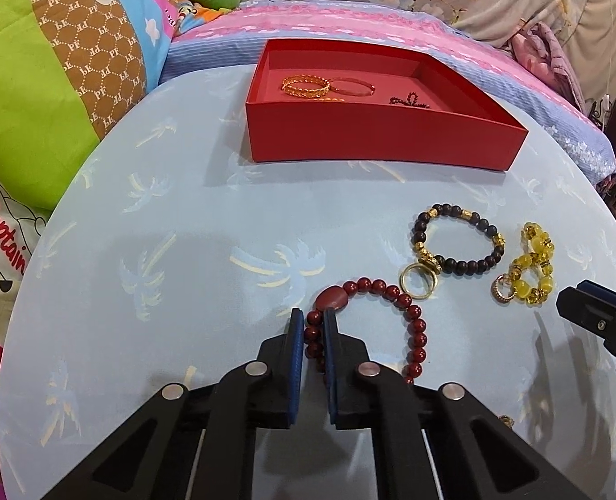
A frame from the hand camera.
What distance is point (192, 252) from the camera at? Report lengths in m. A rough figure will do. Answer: 0.15 m.
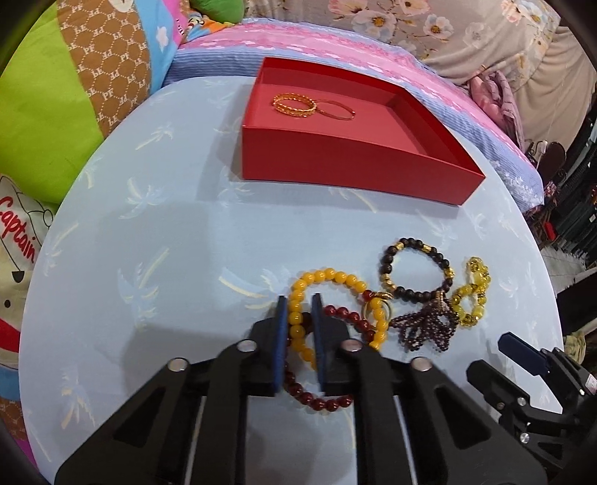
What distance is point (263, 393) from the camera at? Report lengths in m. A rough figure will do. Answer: 0.07 m.
